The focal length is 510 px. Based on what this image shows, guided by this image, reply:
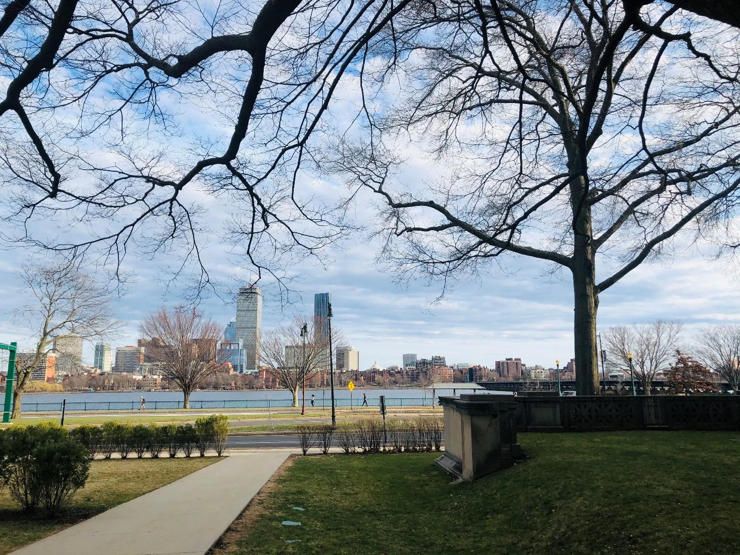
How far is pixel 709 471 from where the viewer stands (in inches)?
302

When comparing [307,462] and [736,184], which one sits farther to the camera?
[307,462]

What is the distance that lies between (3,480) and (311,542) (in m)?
5.55

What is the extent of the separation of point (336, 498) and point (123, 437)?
1089 centimetres

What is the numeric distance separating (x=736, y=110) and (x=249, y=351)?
24511 millimetres

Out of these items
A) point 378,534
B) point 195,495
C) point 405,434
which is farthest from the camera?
point 405,434

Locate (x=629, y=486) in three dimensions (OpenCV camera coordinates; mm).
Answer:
(3780, 3055, 7391)

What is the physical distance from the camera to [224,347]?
1839 inches

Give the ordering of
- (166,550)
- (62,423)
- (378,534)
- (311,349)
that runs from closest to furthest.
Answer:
(166,550) < (378,534) < (62,423) < (311,349)

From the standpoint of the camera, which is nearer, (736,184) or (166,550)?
(166,550)

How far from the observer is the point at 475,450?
10305 millimetres

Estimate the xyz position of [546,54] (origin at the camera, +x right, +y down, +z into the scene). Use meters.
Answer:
(2.95, -3.74, 8.48)

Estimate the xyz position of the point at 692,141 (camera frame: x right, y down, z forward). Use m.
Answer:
(7.50, -3.16, 11.80)

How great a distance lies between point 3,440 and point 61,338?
33.4 meters

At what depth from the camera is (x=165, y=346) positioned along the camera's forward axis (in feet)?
150

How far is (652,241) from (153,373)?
5145 centimetres

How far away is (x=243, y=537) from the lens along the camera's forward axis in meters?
6.79

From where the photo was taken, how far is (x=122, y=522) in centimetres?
764

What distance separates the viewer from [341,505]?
360 inches

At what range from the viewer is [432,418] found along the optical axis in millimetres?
25469

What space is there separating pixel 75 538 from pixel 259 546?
8.26 feet

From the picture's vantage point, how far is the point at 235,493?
9914 millimetres

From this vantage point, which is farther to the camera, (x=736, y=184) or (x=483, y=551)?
(x=736, y=184)
